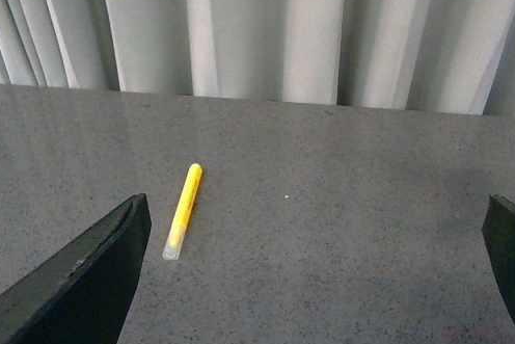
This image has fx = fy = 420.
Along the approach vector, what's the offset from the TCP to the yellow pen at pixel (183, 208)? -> About 0.257 m along the axis.
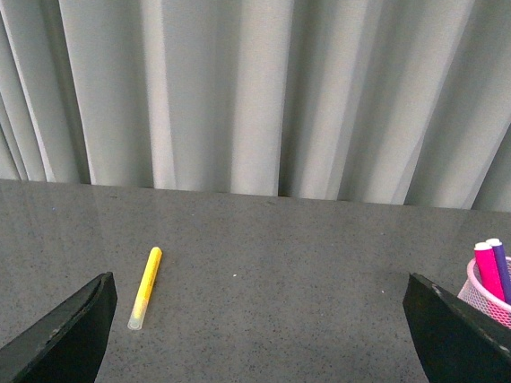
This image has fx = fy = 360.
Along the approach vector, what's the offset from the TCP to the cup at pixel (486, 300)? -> About 0.175 m along the axis.
